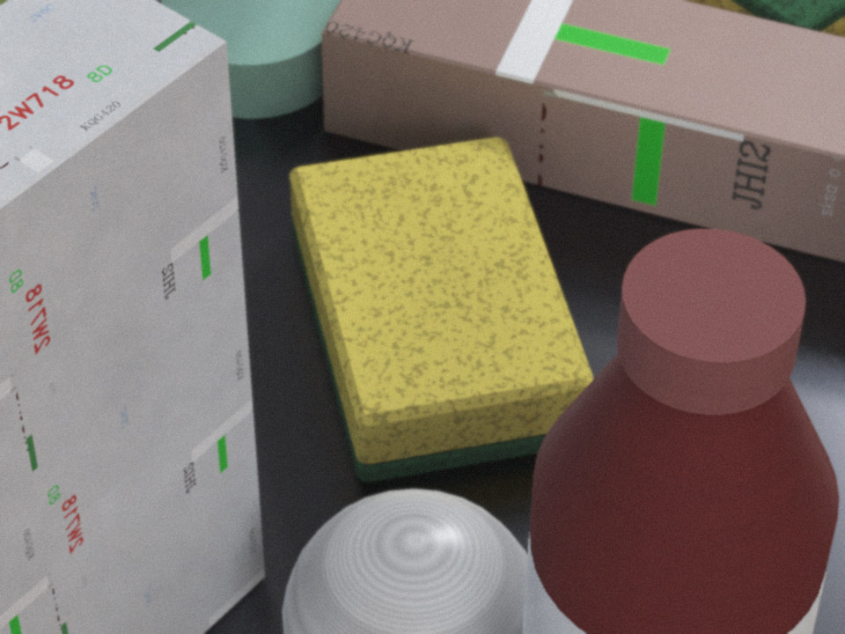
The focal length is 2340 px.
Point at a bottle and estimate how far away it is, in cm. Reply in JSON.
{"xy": [687, 460], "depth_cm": 39.1}
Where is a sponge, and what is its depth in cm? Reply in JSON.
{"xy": [435, 306], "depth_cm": 57.5}
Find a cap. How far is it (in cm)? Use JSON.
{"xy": [266, 49], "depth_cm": 64.5}
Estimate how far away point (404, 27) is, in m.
0.626
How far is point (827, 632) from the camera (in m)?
0.540
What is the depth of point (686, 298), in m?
0.383
